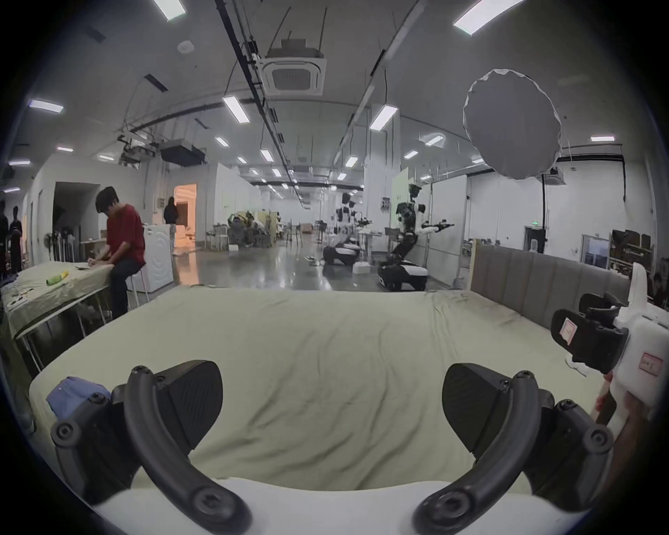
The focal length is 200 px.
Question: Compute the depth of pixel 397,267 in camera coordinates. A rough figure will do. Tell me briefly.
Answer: The range from the camera to pixel 397,267 is 265 cm.

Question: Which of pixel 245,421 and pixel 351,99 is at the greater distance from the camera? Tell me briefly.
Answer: Of pixel 245,421 and pixel 351,99, the camera is farther from pixel 351,99.

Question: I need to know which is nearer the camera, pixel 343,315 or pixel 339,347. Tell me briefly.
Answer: For pixel 343,315 versus pixel 339,347, closer to the camera is pixel 339,347.

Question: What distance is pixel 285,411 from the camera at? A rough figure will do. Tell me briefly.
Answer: In this image, the depth of pixel 285,411 is roughly 32 cm.

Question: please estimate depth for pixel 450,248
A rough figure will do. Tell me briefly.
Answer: The distance from the camera to pixel 450,248 is 284 cm.

